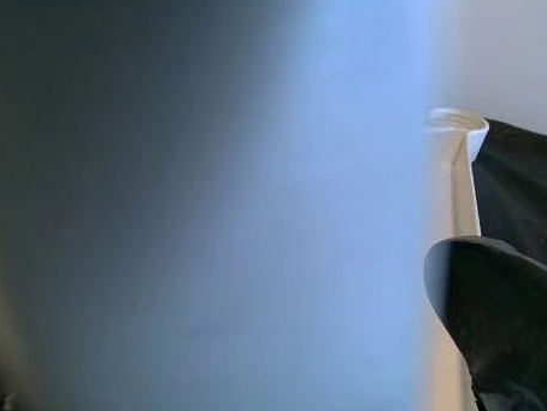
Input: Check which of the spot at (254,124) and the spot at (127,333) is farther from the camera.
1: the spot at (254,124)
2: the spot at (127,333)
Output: 1
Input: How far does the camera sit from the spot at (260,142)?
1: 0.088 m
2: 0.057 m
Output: 1
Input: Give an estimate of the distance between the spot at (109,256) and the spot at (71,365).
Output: 0.016 m
